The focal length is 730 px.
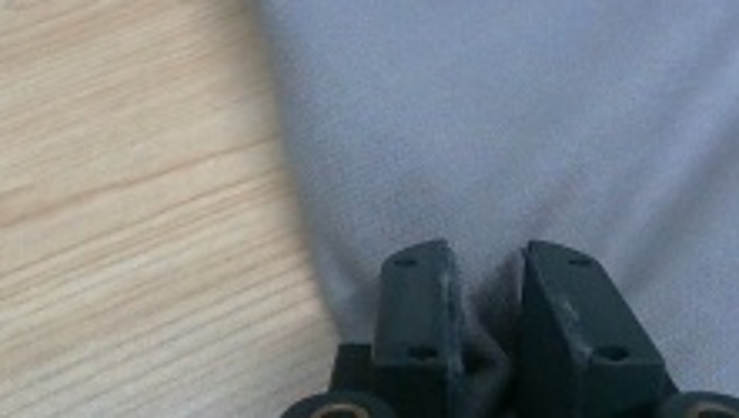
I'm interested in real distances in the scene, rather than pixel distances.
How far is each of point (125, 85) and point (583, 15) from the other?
0.311 ft

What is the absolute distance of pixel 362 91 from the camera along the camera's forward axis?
13.4 cm

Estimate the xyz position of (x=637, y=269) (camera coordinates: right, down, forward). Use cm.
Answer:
(4.0, 0.9, 10.6)

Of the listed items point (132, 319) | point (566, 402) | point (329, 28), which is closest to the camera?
point (566, 402)

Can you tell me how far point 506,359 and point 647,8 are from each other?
0.308 ft

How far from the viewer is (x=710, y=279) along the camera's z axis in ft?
0.34

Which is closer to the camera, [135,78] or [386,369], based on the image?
[386,369]

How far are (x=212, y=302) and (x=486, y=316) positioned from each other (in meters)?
0.05

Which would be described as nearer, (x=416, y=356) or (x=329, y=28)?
(x=416, y=356)

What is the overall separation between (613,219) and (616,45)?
4.8 centimetres

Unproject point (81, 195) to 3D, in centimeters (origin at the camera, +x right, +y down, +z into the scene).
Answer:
(-5.2, -0.2, 13.6)

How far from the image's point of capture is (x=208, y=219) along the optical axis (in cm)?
13.2

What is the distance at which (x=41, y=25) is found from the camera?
0.17 meters

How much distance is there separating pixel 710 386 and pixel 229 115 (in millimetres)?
100

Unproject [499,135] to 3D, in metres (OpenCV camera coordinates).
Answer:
(0.023, -0.013, 0.127)

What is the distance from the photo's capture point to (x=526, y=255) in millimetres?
97

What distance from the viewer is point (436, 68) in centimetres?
14.0

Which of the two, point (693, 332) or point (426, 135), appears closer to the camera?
point (693, 332)

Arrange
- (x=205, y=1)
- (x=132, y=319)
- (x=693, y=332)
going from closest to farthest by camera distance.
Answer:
(x=693, y=332)
(x=132, y=319)
(x=205, y=1)

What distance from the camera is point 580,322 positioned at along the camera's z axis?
79mm

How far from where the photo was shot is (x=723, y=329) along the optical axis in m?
0.10

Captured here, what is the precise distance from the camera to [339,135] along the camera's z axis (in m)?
0.12

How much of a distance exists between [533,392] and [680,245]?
1.58 inches
